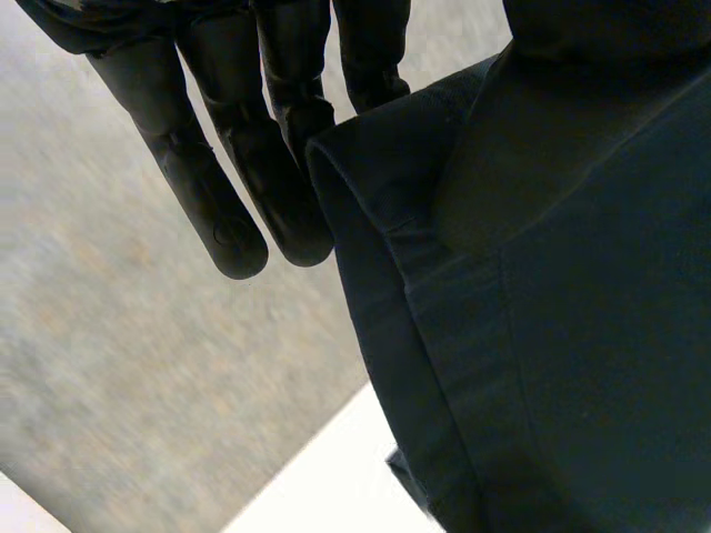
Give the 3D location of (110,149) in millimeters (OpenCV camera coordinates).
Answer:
(-363, -178, 638)

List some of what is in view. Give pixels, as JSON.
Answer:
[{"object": "garment", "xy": [556, 333]}]

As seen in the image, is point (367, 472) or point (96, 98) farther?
point (96, 98)

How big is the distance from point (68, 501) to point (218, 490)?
0.665 ft

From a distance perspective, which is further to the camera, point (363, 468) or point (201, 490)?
point (201, 490)

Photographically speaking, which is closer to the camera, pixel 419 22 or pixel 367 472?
pixel 367 472

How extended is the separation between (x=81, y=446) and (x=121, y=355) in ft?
0.450

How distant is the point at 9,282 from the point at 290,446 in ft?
1.551

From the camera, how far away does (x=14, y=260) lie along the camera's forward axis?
0.597m

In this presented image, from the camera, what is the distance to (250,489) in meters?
0.687

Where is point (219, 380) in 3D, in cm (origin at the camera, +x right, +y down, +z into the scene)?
(-21.4, 17.2, 67.7)

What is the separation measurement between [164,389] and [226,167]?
35.5 centimetres

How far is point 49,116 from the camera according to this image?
24.19 inches

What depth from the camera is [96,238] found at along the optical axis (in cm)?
62.9

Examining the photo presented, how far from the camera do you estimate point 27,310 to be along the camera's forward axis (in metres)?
0.600

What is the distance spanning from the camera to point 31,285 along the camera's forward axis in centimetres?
60.3

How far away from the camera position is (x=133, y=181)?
2.121ft

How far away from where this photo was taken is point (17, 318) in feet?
1.957
